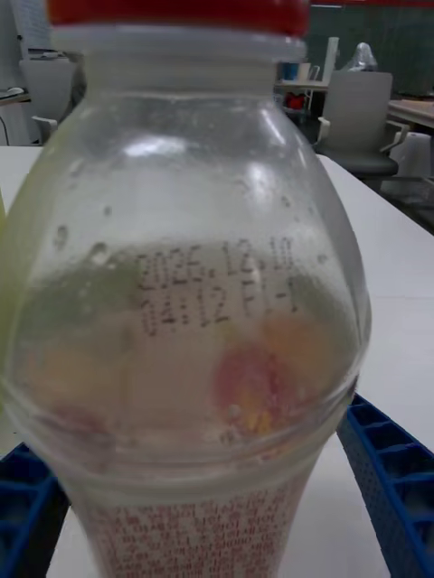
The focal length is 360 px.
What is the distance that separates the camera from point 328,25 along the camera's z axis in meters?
3.828

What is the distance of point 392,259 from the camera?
0.384 meters

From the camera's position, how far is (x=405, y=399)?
0.228m

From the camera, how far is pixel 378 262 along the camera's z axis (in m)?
0.378

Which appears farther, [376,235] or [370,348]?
[376,235]

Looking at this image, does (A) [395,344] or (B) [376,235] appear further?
(B) [376,235]

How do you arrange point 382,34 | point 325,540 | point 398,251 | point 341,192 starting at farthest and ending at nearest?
point 382,34
point 341,192
point 398,251
point 325,540

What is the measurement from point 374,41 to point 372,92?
195.6 centimetres

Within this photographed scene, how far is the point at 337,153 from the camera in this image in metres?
2.455

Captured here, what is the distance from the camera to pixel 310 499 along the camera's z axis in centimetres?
17.6

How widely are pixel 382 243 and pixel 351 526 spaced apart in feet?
1.091

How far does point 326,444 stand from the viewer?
203 millimetres

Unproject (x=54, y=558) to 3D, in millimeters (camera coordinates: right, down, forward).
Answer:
(-70, 118, 154)

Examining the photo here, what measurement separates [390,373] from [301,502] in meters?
0.117

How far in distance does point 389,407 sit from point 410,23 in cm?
464.8

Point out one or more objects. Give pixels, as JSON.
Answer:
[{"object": "bottle", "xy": [199, 271]}]

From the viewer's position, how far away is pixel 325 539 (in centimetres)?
16.1

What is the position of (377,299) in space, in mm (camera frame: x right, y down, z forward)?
(149, 7, 321)
